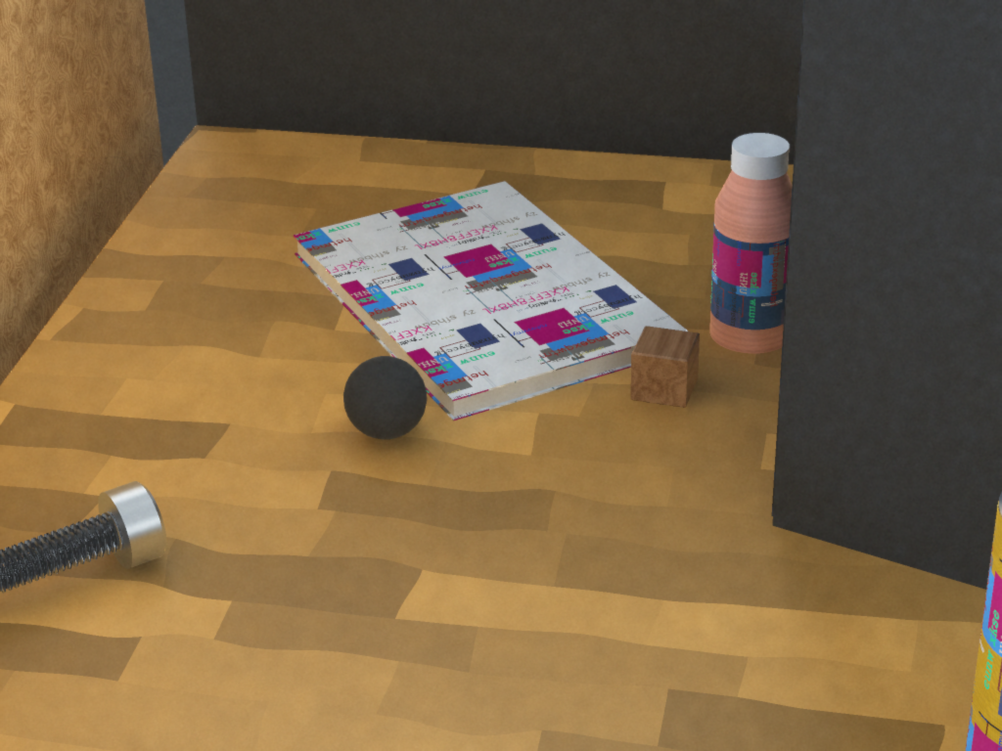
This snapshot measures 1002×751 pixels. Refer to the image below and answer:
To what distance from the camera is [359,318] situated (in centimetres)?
116.1

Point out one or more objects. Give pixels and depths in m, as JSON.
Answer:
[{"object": "block", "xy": [664, 366], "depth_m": 1.067}, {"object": "ball", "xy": [385, 397], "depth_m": 1.030}]

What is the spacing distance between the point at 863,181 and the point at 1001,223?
0.061m

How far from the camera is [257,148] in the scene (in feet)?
4.451

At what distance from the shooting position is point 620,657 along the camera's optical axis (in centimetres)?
90.6

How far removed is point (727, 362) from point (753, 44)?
0.291m

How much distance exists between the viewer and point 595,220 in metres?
1.260

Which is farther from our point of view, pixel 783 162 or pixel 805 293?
pixel 783 162

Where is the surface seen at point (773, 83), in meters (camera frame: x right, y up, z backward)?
(0.176, 0.189, -1.330)

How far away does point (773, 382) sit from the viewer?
1.097m

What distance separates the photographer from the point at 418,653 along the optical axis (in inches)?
35.85

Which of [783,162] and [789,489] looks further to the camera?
[783,162]

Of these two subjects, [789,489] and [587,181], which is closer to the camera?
[789,489]

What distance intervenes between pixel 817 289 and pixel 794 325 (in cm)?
2.3

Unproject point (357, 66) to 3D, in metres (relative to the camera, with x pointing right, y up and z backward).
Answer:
(-0.096, 0.208, -1.380)

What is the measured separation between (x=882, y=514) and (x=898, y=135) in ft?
0.628

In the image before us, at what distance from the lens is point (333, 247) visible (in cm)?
120.8

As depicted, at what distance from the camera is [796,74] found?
4.342ft
